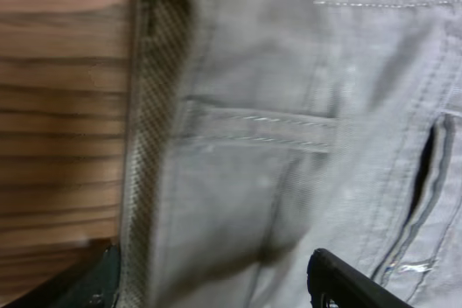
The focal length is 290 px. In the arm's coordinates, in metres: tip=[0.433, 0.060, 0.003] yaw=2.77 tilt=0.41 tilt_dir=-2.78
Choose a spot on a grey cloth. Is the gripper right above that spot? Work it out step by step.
Grey cloth: pixel (323, 82)
Spot straight below the gripper: (202, 239)
Offset right in the image ≈ 0.050 m
Offset up in the image ≈ 0.060 m
Image right, in the arm's axes = (cos(yaw), sin(yaw)) = (cos(2.77), sin(2.77)) = (-0.932, 0.363)
Image up, in the arm's axes = (-sin(yaw), cos(yaw)) = (-0.363, -0.932)
Move = offset right × image right + offset up × image up = 0.050 × (-0.932, 0.363) + 0.060 × (-0.363, -0.932) = (-0.068, -0.038) m
New position = tip + move = (0.433, 0.060) + (-0.068, -0.038) = (0.365, 0.022) m
Length of the move = √((-0.068)² + (-0.038)²) = 0.078 m
Lined up (within 0.02 m)? 0.078 ≥ 0.02, so no
